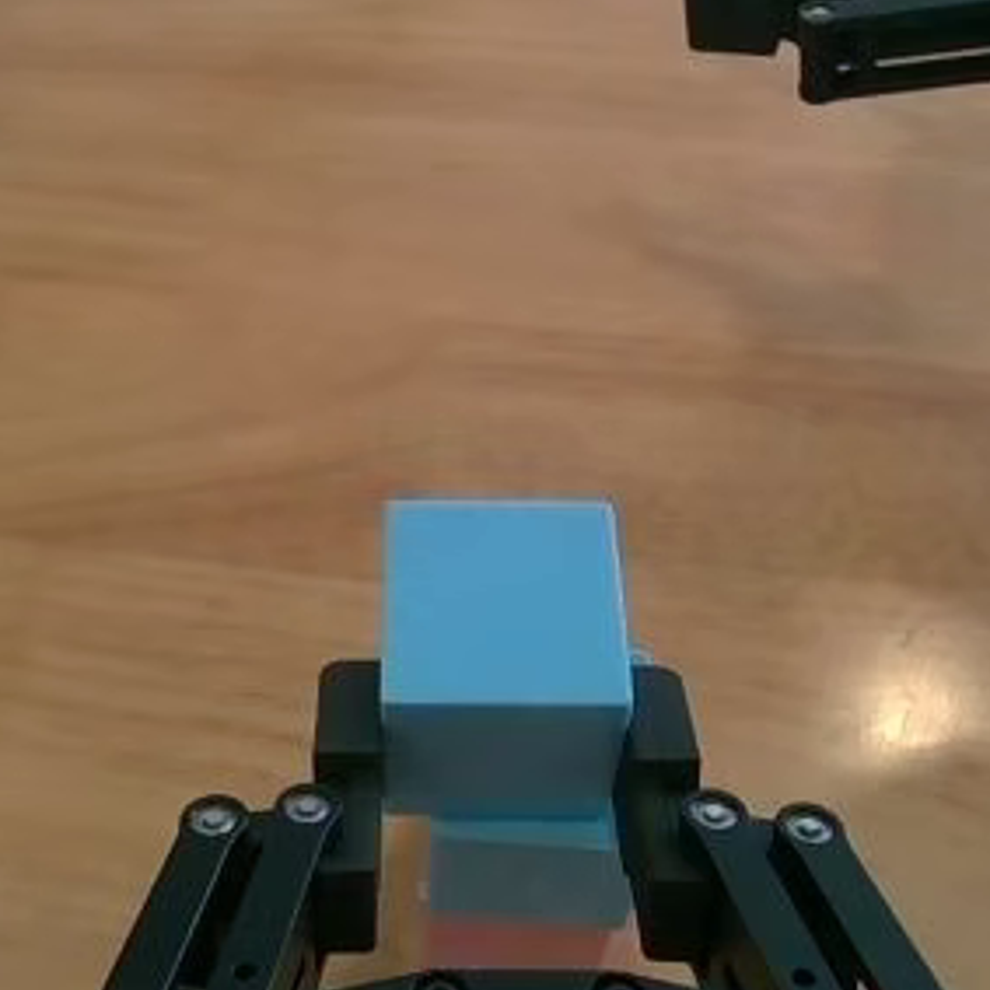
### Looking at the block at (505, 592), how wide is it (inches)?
Roughly 1.2 in.

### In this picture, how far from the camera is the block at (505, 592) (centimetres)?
I'd estimate 17.3 cm.

